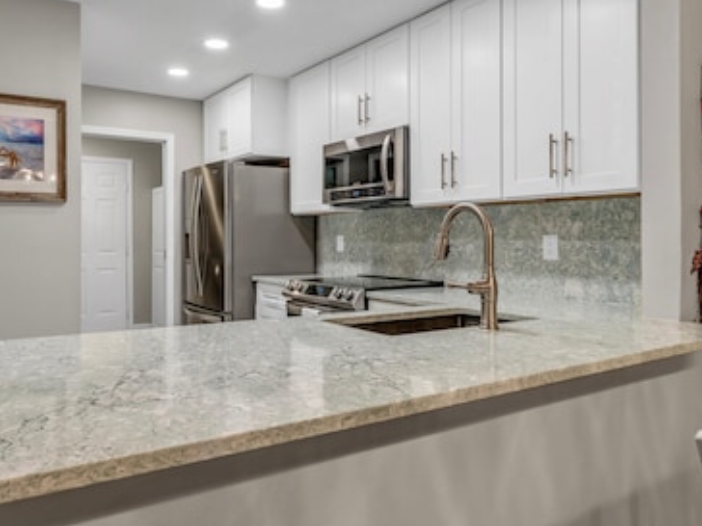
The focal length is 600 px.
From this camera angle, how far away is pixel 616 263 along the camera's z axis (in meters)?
2.78

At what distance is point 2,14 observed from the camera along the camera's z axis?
9.08 feet

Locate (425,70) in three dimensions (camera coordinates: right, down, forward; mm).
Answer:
(387, -1044, 3247)

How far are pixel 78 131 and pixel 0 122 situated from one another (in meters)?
0.37

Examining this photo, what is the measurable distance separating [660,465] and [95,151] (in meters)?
6.06

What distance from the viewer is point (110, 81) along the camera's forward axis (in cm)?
444

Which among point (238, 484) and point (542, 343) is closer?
point (238, 484)

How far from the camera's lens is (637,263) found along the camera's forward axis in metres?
2.70

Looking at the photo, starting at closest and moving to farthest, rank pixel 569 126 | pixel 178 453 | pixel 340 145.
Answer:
pixel 178 453, pixel 569 126, pixel 340 145

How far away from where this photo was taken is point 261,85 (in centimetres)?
438

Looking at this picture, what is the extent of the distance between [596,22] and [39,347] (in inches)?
90.9

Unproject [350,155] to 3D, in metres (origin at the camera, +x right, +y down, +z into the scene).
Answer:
(-0.02, -0.68, 3.74)

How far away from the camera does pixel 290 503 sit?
118 centimetres

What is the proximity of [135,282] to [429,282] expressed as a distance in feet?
13.2

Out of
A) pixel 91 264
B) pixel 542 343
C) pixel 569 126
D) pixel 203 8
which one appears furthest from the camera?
pixel 91 264

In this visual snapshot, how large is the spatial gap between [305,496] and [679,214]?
1640 millimetres

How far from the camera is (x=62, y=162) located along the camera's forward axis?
2985mm

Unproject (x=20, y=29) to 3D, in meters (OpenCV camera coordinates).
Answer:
(-1.66, -1.17, 2.82)

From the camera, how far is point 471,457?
147cm

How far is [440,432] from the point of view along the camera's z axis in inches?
55.1

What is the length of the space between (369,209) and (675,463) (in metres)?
2.23

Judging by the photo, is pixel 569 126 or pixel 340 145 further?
pixel 340 145

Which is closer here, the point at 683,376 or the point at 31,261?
the point at 683,376
